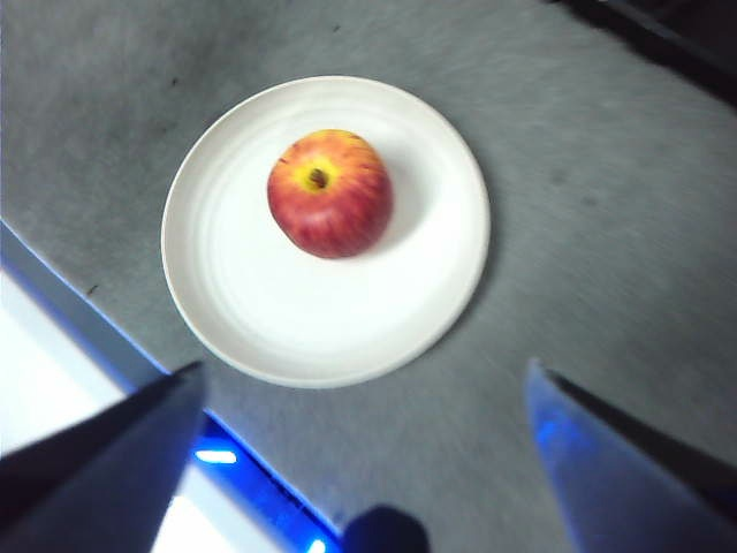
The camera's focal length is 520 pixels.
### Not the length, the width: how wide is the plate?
20.5 cm.

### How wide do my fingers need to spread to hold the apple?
6.5 cm.

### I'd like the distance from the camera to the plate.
33.3 cm.

